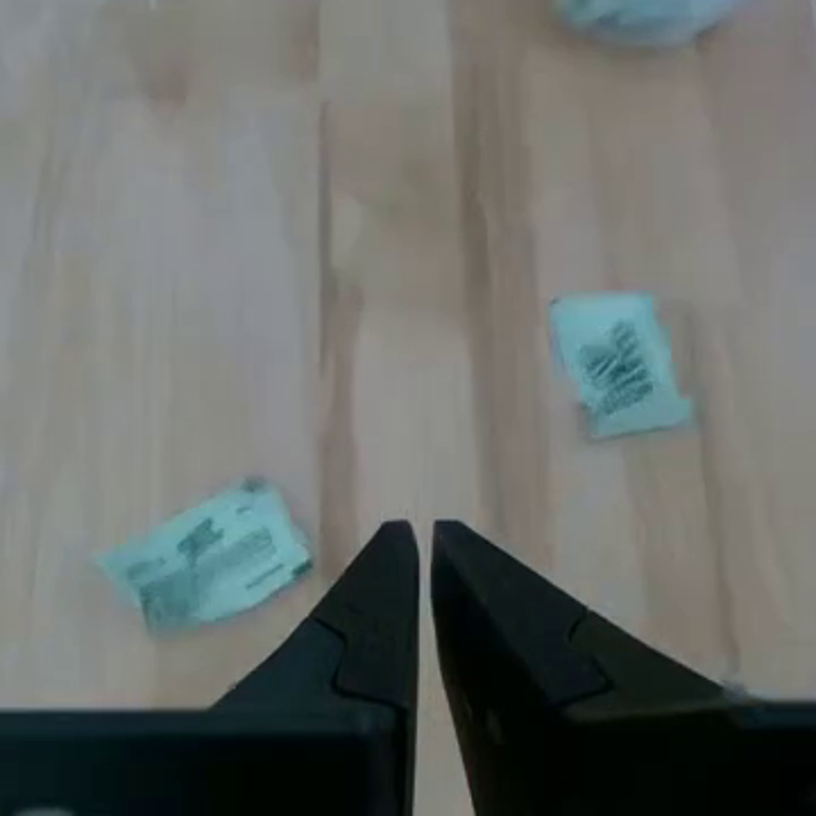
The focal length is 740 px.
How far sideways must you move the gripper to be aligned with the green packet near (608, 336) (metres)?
Right by 0.071 m.
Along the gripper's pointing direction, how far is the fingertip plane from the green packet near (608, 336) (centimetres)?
Approximately 13.1 cm.
